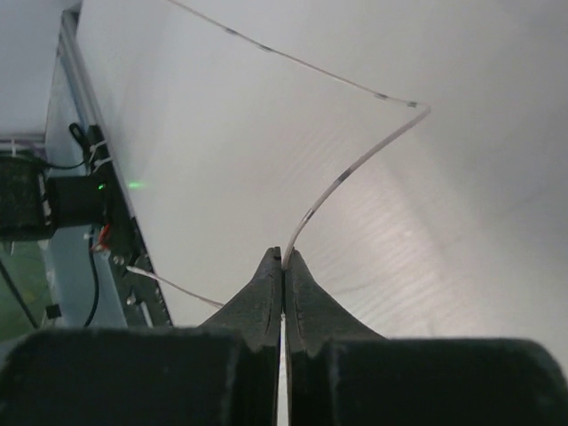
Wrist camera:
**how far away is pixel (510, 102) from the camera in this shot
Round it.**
approximately 6 in

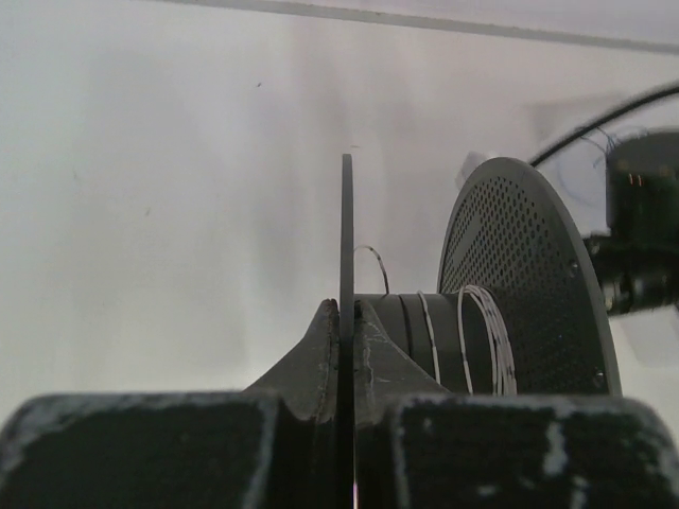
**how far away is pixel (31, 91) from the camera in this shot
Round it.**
approximately 17 in

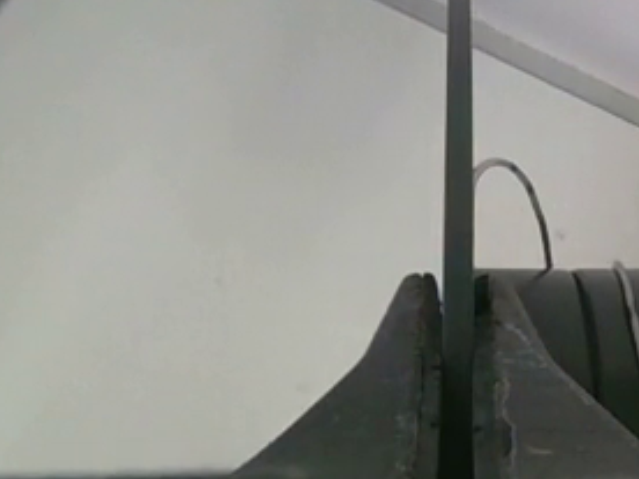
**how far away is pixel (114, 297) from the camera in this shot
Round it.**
approximately 21 in

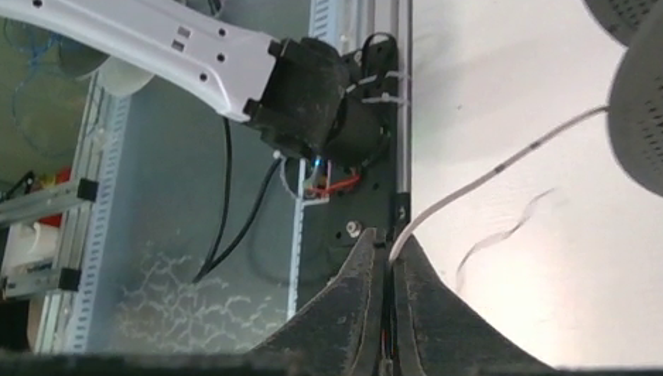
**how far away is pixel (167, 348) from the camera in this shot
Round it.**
approximately 27 in

